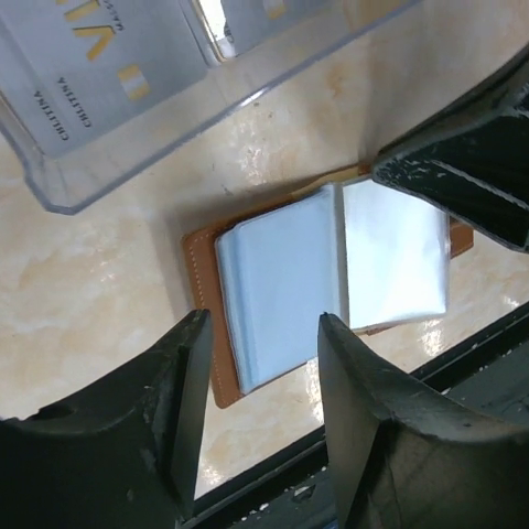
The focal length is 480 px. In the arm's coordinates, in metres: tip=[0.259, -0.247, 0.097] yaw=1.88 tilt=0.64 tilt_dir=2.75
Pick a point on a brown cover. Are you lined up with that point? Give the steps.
Brown cover: at (200, 250)
Going straight down, the gripper lands at: (194, 257)
Offset right in the picture ≈ 0.002 m
Offset up in the picture ≈ 0.003 m
Picture right, in the arm's axes = (cos(yaw), sin(yaw)) = (cos(1.88), sin(1.88)) = (-0.304, 0.953)
Picture up, in the arm's axes = (-sin(yaw), cos(yaw)) = (-0.953, -0.304)
Move = offset right × picture right + offset up × picture up = 0.002 × (-0.304, 0.953) + 0.003 × (-0.953, -0.304) = (-0.003, 0.001) m
Goal = tip + move = (0.259, -0.247) + (-0.003, 0.001) = (0.256, -0.246) m
Length of the move = √((-0.003)² + 0.001²) = 0.003 m
Lined up (within 0.02 m)? 0.003 < 0.02, so yes
